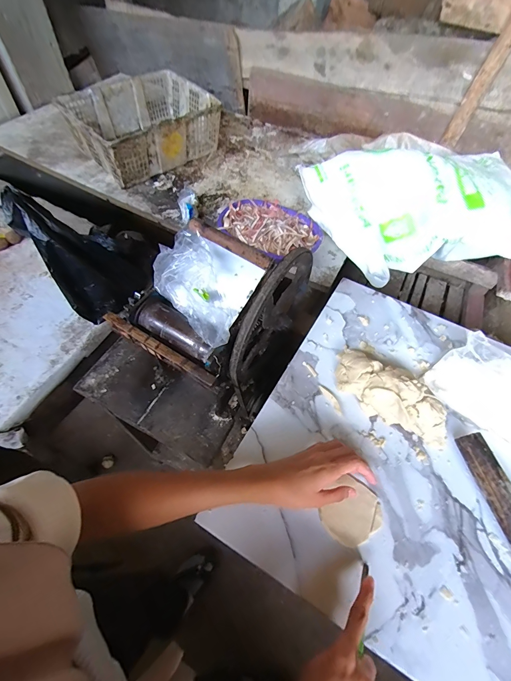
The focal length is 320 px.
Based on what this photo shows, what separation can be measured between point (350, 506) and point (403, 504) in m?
0.073

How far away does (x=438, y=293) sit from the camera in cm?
115.3

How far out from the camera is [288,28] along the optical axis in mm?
1167

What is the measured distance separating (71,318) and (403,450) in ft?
2.668

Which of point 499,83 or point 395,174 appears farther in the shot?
point 499,83

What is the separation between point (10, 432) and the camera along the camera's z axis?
694 millimetres

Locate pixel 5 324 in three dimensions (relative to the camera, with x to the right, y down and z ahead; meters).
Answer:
(-0.638, -0.041, 0.808)

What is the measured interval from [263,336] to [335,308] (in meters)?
0.142

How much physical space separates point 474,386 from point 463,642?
311 millimetres

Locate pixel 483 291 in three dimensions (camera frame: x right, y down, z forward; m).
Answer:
(0.747, -0.161, 1.039)

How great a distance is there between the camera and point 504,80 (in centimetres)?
104.4

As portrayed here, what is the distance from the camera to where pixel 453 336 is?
1.826 ft

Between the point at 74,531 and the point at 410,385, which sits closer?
the point at 74,531

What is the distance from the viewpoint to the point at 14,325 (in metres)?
0.807

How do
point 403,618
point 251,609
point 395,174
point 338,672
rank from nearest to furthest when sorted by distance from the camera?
point 338,672, point 403,618, point 395,174, point 251,609

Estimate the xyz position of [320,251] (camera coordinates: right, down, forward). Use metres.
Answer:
(0.200, -0.273, 0.975)

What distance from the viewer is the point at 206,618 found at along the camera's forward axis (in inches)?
39.05

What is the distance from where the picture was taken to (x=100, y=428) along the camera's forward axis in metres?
1.250

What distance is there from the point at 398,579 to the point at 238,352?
33.5 cm

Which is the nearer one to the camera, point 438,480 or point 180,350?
point 438,480

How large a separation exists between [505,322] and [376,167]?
0.645 m

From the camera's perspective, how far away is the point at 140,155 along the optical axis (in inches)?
41.00

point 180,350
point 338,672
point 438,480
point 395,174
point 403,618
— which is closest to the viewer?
point 338,672
